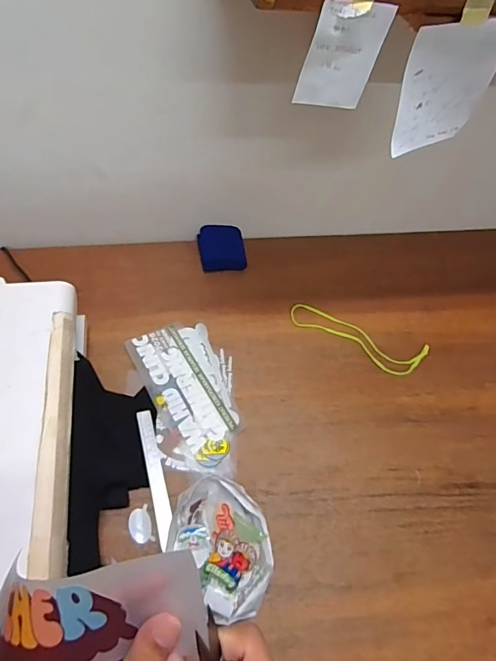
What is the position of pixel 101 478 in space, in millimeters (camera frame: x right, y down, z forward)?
(-236, 235, 694)

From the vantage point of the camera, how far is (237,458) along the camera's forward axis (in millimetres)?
823

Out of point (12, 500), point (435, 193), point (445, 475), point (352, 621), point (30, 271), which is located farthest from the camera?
point (435, 193)

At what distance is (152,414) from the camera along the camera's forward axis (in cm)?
83.7

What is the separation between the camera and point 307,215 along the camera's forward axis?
1126 mm

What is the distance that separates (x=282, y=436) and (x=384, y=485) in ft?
0.664

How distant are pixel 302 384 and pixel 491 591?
452 millimetres

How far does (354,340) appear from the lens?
996 mm

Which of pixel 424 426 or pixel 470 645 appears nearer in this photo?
pixel 470 645

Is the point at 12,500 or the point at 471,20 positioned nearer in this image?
the point at 471,20

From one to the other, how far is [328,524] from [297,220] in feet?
2.324

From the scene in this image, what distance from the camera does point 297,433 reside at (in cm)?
87.3

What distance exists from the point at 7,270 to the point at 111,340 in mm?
311

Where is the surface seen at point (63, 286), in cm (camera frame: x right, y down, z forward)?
(-33.5, -8.0, 75.9)

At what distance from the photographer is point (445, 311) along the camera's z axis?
3.483ft

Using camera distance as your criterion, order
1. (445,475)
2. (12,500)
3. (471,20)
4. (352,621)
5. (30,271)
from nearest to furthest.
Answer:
1. (471,20)
2. (12,500)
3. (352,621)
4. (445,475)
5. (30,271)

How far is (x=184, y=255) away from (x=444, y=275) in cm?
64.9

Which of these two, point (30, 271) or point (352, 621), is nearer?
point (352, 621)

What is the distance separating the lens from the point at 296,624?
0.716m

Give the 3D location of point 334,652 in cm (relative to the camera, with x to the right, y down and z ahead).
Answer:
(12.8, 48.9, 70.9)

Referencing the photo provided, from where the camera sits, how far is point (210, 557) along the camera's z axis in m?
0.712

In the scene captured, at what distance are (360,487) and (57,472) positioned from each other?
1.741 feet

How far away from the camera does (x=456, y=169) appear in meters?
1.238
